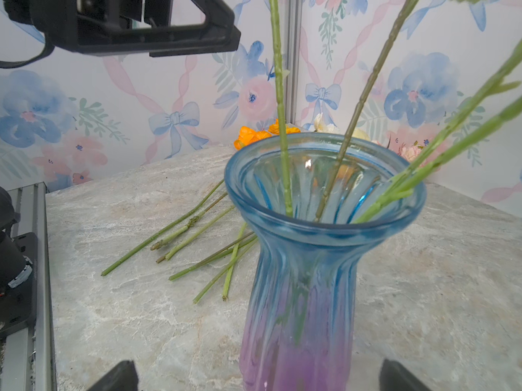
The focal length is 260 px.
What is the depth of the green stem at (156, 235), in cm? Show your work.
True span ≈ 25.5 cm
Endpoints: (104, 276), (216, 189)
Apparent span = √((216 - 104)² + (276 - 189)²) = 142 px
Distance from the camera = focal length × true span / apparent span = 260 × 25.5 / 142 = 46.7 cm
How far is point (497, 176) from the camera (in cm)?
48.8
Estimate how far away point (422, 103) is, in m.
0.552
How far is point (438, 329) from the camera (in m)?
0.304
